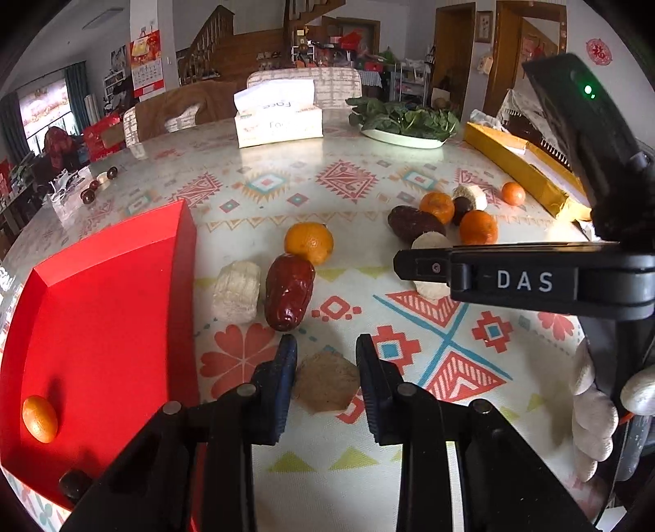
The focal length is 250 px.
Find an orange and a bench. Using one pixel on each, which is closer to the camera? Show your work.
Orange: pixel (309, 242), depth ≈ 16.0 cm
Bench: pixel (287, 172), depth ≈ 29.0 cm
Depths: 16.0 < 29.0
Closer: orange
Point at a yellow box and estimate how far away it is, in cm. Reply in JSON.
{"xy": [519, 168], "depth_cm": 30.4}
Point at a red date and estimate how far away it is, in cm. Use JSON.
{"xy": [289, 291], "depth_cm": 13.7}
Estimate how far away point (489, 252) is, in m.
0.075
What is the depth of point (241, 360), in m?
0.135
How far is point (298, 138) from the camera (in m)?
0.370
